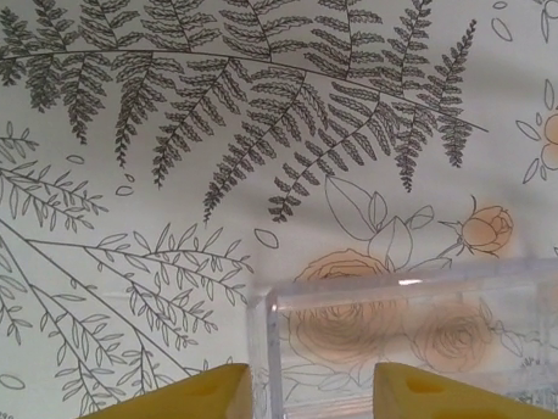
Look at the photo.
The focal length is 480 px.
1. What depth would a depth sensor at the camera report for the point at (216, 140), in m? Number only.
0.151
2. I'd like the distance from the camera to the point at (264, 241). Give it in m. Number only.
0.155
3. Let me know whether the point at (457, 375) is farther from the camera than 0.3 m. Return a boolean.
false
